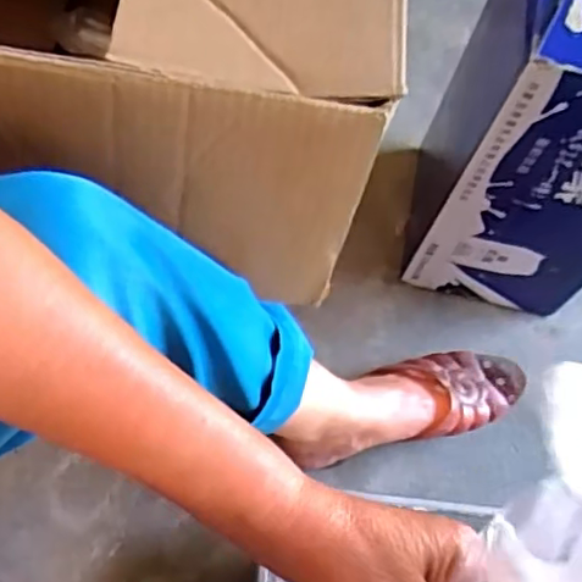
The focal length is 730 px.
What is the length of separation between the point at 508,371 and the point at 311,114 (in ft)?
1.451

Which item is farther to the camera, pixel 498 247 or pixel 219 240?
pixel 498 247

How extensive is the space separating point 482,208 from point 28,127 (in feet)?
1.392

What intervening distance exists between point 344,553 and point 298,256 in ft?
0.741

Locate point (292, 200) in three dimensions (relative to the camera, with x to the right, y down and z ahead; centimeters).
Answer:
(-0.1, -4.9, 42.7)

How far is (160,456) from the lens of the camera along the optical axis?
273 millimetres

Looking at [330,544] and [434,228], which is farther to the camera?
[434,228]

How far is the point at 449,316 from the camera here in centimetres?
80.1

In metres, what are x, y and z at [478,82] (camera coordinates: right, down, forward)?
(0.191, -0.210, 0.822)

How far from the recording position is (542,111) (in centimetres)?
58.1

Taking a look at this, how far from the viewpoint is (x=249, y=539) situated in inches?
11.27

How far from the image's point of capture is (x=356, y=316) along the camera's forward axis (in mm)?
778

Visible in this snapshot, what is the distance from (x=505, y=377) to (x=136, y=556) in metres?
0.399

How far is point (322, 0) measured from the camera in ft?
1.386

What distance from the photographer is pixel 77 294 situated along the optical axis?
0.895ft

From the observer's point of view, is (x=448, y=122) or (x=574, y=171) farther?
(x=448, y=122)

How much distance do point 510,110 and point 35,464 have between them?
0.503m

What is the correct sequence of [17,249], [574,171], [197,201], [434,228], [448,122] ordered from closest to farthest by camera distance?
[17,249] < [197,201] < [574,171] < [434,228] < [448,122]

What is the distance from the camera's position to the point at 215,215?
43.8 cm

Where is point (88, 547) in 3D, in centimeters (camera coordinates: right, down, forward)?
(-18.8, 23.8, 63.5)

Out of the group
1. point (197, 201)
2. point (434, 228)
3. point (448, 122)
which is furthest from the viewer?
point (448, 122)

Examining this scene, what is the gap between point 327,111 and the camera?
390mm

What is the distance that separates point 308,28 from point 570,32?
24.8cm
